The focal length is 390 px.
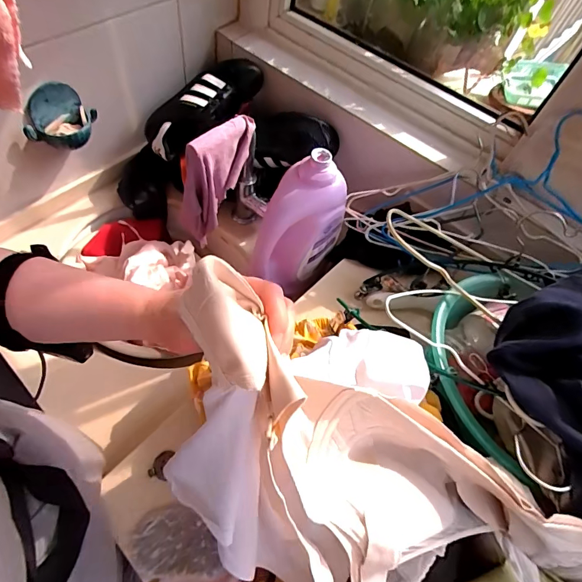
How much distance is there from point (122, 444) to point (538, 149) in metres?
0.784

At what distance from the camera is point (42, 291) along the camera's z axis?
32.5 cm

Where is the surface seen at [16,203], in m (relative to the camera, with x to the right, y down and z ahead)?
(-0.535, -0.171, 0.719)

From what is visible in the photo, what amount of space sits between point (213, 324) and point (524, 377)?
33.5 centimetres

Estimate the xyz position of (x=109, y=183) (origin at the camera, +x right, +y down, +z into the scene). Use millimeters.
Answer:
(-404, -239, 826)

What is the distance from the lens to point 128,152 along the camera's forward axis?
2.774ft

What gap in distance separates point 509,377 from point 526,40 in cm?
67.4

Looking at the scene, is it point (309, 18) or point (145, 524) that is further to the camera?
point (309, 18)

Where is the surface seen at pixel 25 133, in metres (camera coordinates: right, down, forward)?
(-0.467, -0.277, 0.642)

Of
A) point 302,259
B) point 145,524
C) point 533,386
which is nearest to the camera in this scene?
point 533,386

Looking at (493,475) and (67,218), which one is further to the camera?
(67,218)

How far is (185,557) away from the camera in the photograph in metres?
0.447

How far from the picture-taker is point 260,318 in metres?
0.278

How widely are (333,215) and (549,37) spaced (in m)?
1.226

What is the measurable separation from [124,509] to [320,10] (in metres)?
0.986

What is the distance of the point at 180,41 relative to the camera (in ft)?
2.541

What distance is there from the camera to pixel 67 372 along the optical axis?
2.066 feet

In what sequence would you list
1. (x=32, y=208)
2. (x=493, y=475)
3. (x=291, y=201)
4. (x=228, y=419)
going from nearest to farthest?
(x=228, y=419) < (x=493, y=475) < (x=291, y=201) < (x=32, y=208)

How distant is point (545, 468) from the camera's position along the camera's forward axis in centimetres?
42.7

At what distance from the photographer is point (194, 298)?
257mm

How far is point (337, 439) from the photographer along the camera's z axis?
1.116 feet

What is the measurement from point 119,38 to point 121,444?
0.703 m
